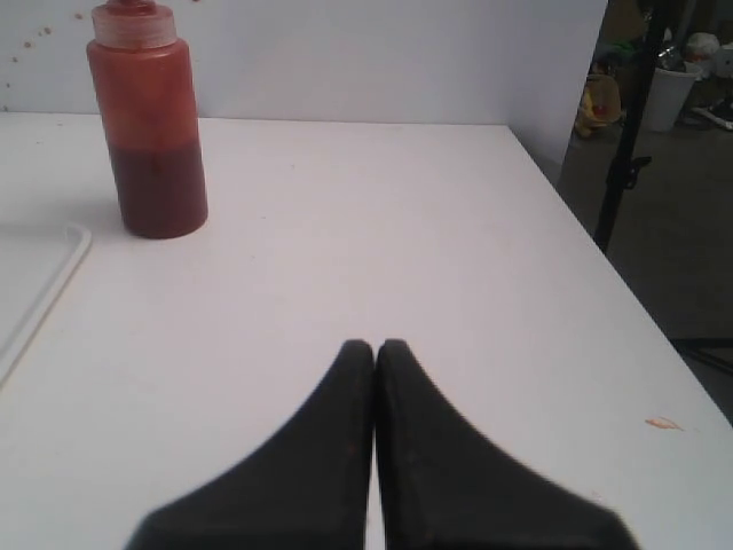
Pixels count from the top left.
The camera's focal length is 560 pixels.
What depth would a depth sensor at the camera report for the black stand located at 635,127? roughly 79.6 cm
Of point 217,449 and point 665,203, which lies nearer to the camera? point 217,449
Okay, point 586,399 versus point 172,189: which one's closer to the camera? point 586,399
I want to know how far point 717,186 is from the camera. roughly 244.8 cm
Which has the larger distance to the camera, point 282,407 or point 546,240? point 546,240
If you measured straight from point 546,240 to the black stand located at 635,127 with a ruler, what would you get? roughly 39.3 cm
Please determine how far apart point 586,399 and point 282,407 are. roughly 18.8 cm
